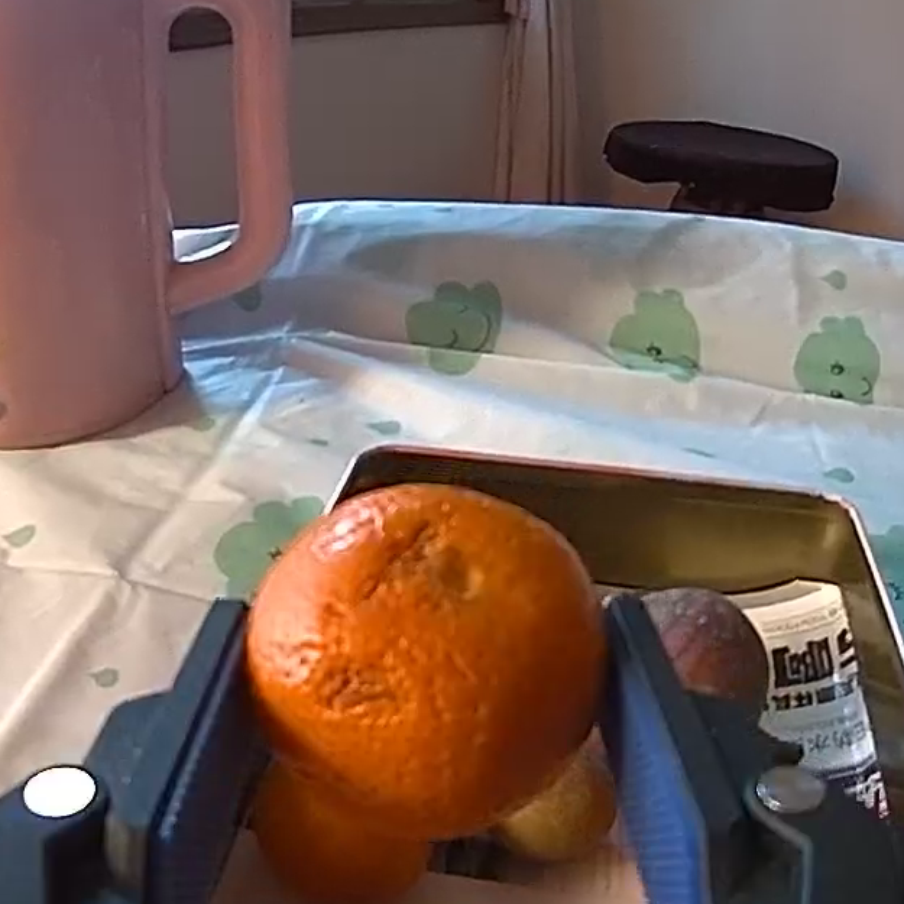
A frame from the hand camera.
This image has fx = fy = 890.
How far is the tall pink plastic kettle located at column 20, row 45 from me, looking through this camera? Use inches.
11.3in.
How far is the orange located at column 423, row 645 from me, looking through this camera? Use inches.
3.7in.
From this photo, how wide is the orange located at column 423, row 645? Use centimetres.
4.2cm.
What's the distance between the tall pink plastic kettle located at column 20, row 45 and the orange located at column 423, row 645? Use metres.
0.291m.
